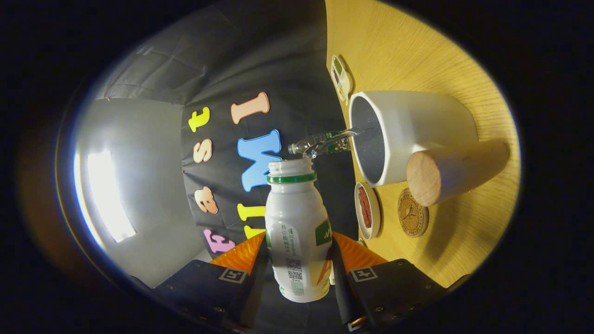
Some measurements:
The white cup at pixel (408, 134) — depth?
[A] 70 millimeters
[B] 43 millimeters
Answer:
[A] 70 millimeters
Tell me the distance between the point at (394, 264) and the white cup at pixel (408, 134).
[A] 55 millimeters
[B] 35 millimeters
[C] 88 millimeters
Answer:
[C] 88 millimeters
Find the depth of the bottle at pixel (297, 231).
[A] 96 millimeters
[B] 212 millimeters
[C] 143 millimeters
[D] 317 millimeters
Answer:
[A] 96 millimeters
Could you work out the distance between the bottle at pixel (297, 231) and the point at (193, 134)?
[A] 2419 millimeters
[B] 1150 millimeters
Answer:
[B] 1150 millimeters
distance from camera to the point at (402, 172)?
[A] 131 millimeters
[B] 81 millimeters
Answer:
[B] 81 millimeters
nearer the camera? the point at (209, 111) or the point at (288, 185)
[A] the point at (209, 111)
[B] the point at (288, 185)
Answer:
[B] the point at (288, 185)
